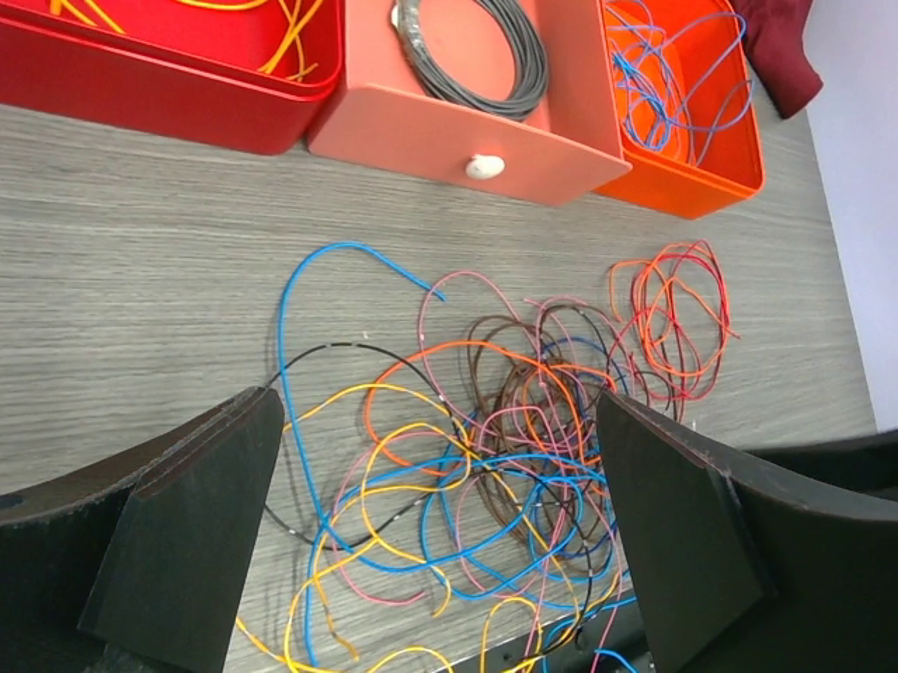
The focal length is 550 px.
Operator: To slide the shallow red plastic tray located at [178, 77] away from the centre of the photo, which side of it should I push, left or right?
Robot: Right.
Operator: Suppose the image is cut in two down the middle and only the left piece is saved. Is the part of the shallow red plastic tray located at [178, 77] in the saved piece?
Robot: Yes.
